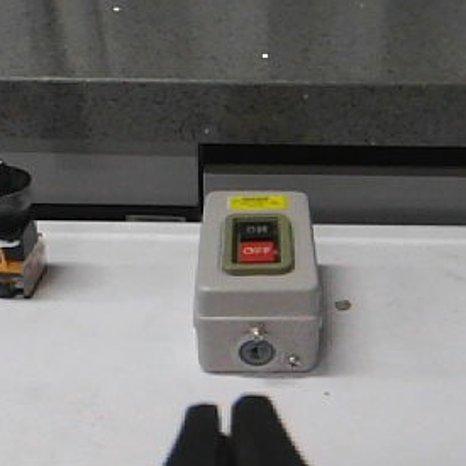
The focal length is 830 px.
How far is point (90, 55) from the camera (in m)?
0.523
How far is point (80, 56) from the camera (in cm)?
51.9
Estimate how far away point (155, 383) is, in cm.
39.0
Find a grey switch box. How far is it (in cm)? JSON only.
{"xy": [258, 282], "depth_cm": 37.5}
